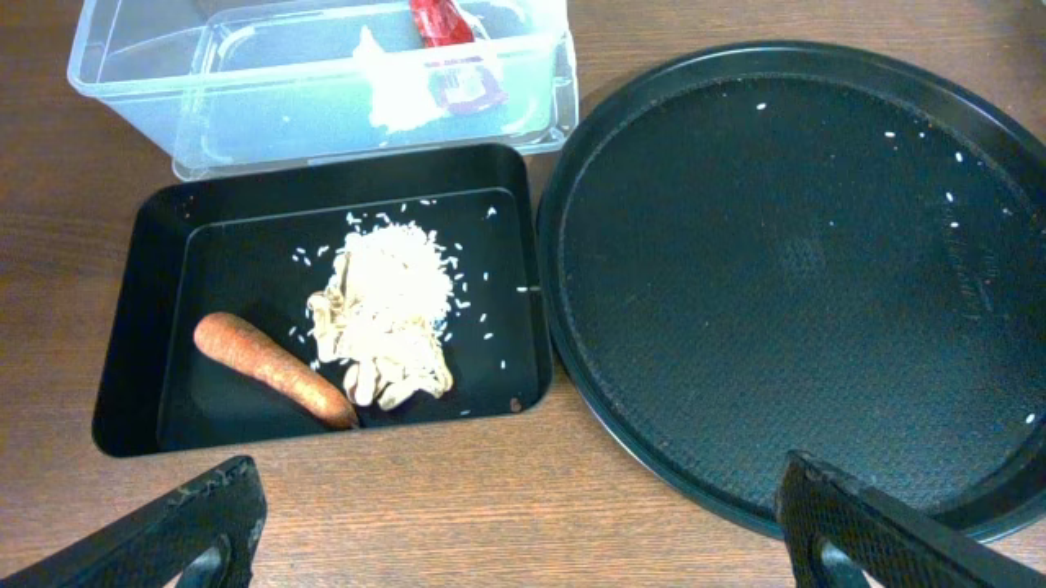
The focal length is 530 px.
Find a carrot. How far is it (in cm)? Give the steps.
Position in the image: (234, 343)
Edge pixels: (200, 323), (353, 411)
Size in the image = √((353 − 200)² + (411 − 323)²) = 177 px
Physical size ≈ 11.3 cm
Depth = focal length × physical size ÷ size in the image = 530 × 11.3 ÷ 177 = 33.8 cm
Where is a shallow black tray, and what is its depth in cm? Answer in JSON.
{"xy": [223, 229], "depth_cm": 39.5}
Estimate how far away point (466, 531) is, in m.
0.307
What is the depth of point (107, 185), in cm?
41.8
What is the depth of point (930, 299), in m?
0.342
